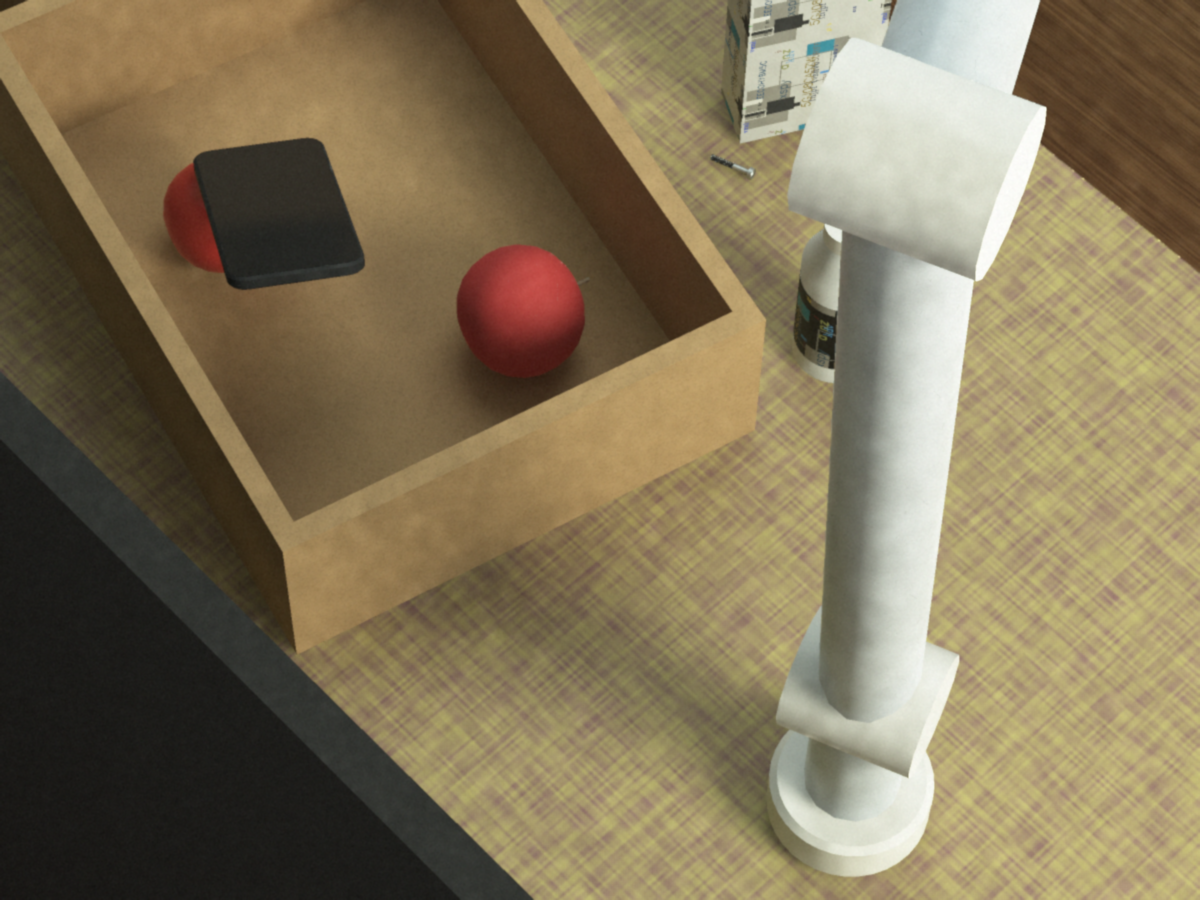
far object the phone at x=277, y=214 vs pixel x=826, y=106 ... the phone at x=277, y=214
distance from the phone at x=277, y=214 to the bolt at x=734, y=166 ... 0.31 m
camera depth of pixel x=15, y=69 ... 2.01 m
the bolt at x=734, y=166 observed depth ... 2.12 m
